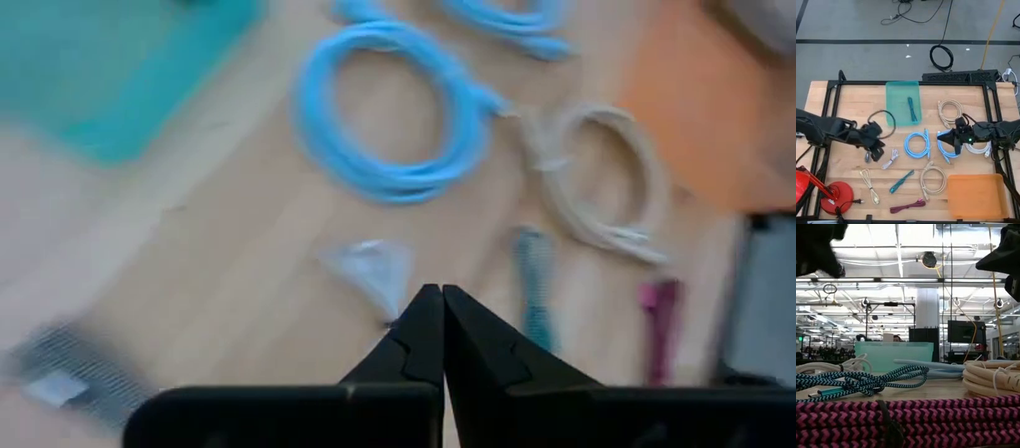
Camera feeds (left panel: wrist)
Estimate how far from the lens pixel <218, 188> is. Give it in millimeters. 250 mm
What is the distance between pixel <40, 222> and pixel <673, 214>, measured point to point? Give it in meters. 0.488 m
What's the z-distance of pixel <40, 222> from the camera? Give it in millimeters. 215 mm
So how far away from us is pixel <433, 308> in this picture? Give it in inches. 3.5 in
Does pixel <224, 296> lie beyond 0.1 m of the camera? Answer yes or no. Yes
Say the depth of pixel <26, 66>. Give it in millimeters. 230 mm
